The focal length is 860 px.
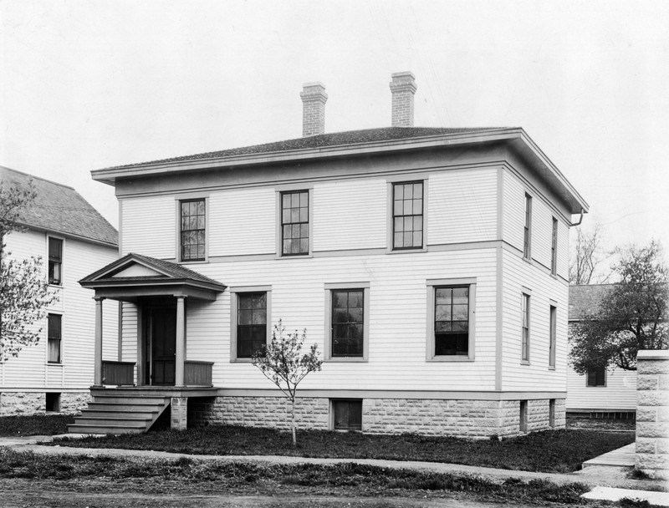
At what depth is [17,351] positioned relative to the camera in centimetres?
2619

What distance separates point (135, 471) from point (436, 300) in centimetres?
959

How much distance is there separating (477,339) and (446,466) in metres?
6.29

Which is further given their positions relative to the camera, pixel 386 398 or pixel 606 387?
pixel 606 387

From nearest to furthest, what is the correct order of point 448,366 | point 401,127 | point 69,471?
point 69,471, point 448,366, point 401,127

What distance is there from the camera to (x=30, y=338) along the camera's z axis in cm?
2258

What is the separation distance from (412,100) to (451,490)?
16.5m

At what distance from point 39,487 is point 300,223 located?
11729 mm

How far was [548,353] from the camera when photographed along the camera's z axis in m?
25.4

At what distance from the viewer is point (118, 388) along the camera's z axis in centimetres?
2155

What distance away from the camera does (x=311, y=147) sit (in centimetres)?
2198

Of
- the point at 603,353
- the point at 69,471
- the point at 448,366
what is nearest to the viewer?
the point at 69,471

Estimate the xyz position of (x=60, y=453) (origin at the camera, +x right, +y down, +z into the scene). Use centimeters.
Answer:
(-511, 372, 1598)

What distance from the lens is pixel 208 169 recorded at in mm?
23156

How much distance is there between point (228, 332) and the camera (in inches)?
897

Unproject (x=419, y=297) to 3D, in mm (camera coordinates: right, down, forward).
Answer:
(2077, 1074, 20953)

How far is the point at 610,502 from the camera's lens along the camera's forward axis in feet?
36.2

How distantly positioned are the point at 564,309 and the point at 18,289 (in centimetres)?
1635

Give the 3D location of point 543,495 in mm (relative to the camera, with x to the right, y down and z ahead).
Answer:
(2802, 3238, 11453)

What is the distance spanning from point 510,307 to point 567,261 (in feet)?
25.0

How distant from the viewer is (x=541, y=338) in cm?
2433

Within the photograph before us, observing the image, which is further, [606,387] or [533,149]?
[606,387]

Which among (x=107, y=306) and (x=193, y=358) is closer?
(x=193, y=358)
